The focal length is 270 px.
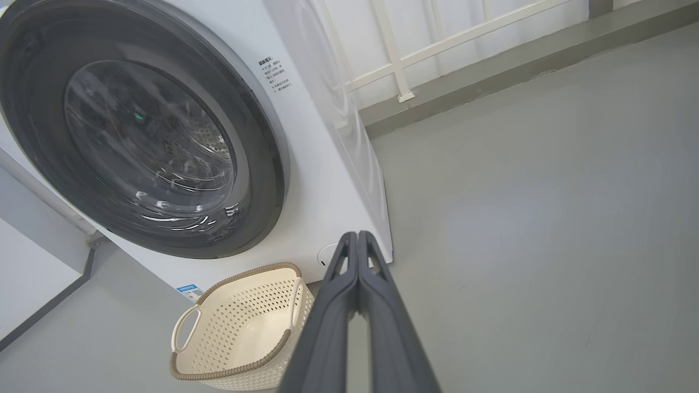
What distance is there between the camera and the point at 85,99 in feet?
1.38

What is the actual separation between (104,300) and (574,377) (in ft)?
4.93

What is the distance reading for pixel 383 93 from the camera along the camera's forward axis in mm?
1213

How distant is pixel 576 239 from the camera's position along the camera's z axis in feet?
1.58

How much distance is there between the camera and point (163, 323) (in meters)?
0.80

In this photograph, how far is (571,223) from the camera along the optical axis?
0.51m

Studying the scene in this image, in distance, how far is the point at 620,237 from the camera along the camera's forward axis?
44.8 cm

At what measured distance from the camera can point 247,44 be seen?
0.36m

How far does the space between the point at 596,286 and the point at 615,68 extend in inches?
35.60

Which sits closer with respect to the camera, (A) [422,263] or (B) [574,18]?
(A) [422,263]

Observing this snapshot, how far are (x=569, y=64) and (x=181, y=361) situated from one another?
5.075ft

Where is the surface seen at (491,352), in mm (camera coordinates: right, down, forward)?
(217, 239, 402)

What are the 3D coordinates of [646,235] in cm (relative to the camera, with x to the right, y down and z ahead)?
(50.5, 6.6, 43.0)

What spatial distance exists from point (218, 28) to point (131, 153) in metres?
0.33

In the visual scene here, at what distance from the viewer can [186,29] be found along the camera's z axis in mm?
306

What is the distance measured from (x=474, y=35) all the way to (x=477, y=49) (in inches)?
3.90

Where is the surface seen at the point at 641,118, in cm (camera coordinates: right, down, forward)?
(74.0, -20.0, 63.9)

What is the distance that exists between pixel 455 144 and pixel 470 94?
1.110ft

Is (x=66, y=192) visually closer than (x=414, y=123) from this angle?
Yes

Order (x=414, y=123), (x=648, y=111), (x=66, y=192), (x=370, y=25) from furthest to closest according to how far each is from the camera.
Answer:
(x=414, y=123) → (x=370, y=25) → (x=648, y=111) → (x=66, y=192)

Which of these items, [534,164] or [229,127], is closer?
[229,127]

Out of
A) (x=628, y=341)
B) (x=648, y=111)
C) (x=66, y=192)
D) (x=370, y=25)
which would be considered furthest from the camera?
(x=370, y=25)

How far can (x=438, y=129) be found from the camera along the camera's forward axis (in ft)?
3.49
